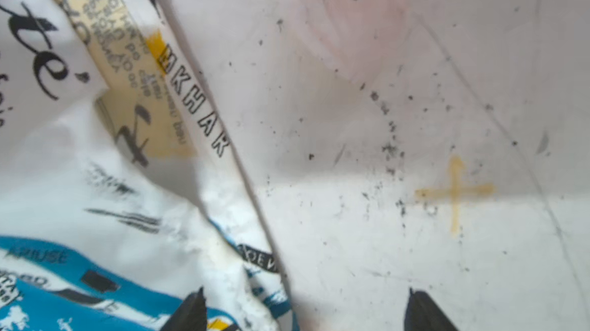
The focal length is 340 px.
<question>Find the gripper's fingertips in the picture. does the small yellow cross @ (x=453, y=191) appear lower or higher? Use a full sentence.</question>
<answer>The small yellow cross @ (x=453, y=191) is higher in the picture.</answer>
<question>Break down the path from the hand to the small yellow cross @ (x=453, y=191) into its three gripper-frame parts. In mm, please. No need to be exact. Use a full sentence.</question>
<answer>In the tool frame, the small yellow cross @ (x=453, y=191) is offset from the fingertips by 53 millimeters right, 12 millimeters up and 33 millimeters forward.</answer>
